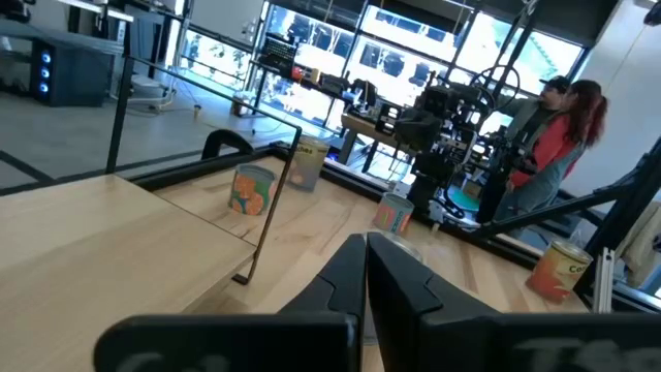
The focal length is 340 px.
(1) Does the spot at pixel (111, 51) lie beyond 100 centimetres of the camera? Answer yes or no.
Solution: yes
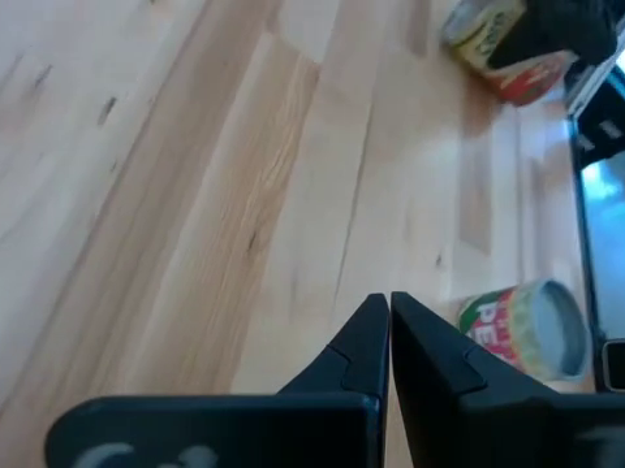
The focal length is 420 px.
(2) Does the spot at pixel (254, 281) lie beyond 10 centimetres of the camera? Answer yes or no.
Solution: yes
